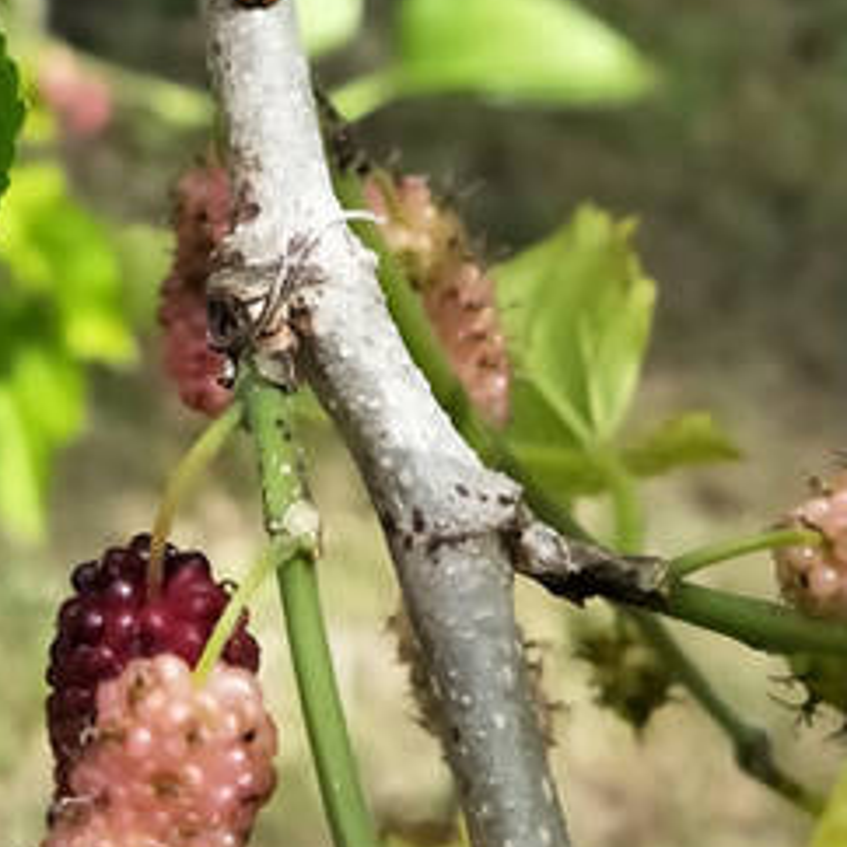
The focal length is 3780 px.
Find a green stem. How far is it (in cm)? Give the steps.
Position in the image: (561, 519)
Edges: (337, 183), (799, 806)
Size in the image = sqrt((799 - 337)**2 + (806 - 183)**2) = 776 px
Actual size ~ 5.1 cm
Depth = focal length * actual size / size in the image = 3780 * 5.1 / 776 = 24.8 cm
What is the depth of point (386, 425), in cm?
21.7
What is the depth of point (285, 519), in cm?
21.6
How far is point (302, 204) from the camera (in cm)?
22.8
